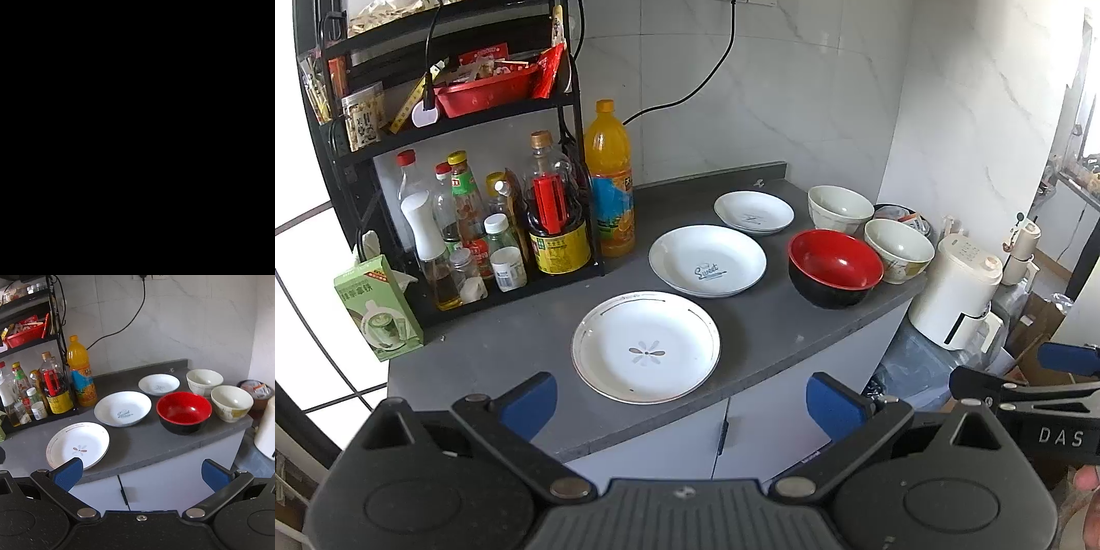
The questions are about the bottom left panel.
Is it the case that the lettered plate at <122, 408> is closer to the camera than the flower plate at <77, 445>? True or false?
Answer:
false
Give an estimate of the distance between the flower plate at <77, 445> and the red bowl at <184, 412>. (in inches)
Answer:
14 in
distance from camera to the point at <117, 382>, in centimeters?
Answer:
89 cm
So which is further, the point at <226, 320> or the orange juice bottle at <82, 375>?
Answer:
the point at <226, 320>
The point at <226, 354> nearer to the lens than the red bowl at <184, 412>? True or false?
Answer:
false
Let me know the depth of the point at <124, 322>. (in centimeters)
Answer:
77 cm
